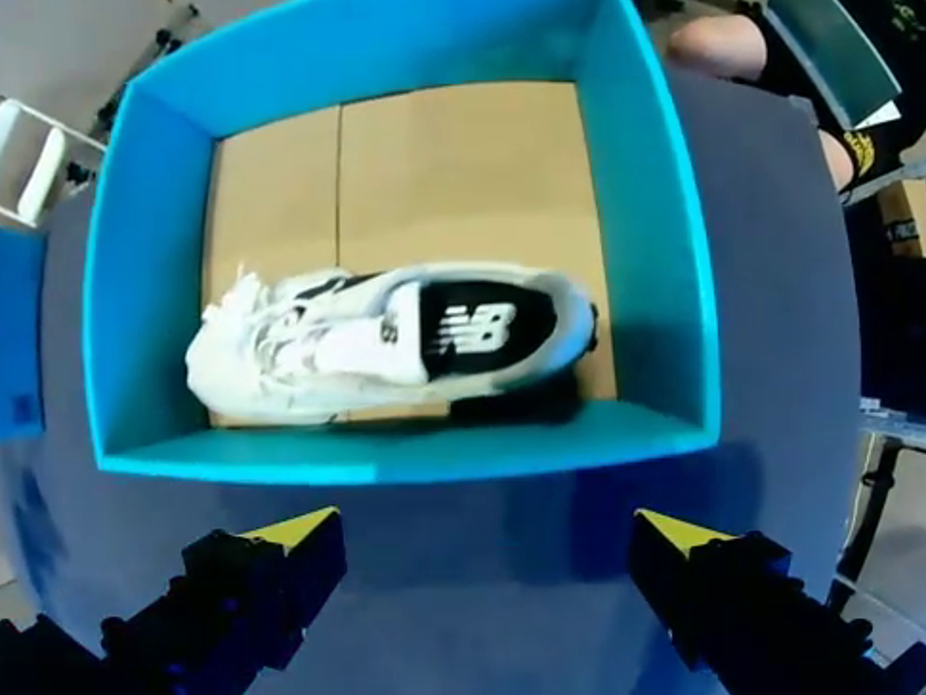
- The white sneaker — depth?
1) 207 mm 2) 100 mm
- 1)
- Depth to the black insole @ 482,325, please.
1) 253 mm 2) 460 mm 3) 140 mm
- 1)
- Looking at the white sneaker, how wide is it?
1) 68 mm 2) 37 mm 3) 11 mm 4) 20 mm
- 1)
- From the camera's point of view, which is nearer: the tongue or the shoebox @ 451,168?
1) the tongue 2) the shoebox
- 1)
